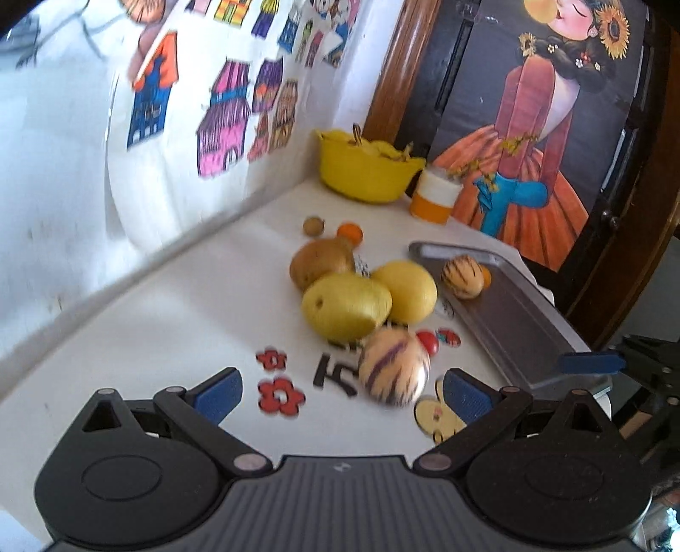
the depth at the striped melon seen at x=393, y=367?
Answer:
Roughly 0.188 m.
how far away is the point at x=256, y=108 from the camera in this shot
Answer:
Roughly 0.271 m.
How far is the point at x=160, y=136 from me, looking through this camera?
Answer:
Roughly 0.173 m.
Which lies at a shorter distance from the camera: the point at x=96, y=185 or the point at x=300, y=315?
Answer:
The point at x=96, y=185.
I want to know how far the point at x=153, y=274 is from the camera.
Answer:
Roughly 0.216 m.
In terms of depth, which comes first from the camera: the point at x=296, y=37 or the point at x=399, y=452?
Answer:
The point at x=399, y=452.
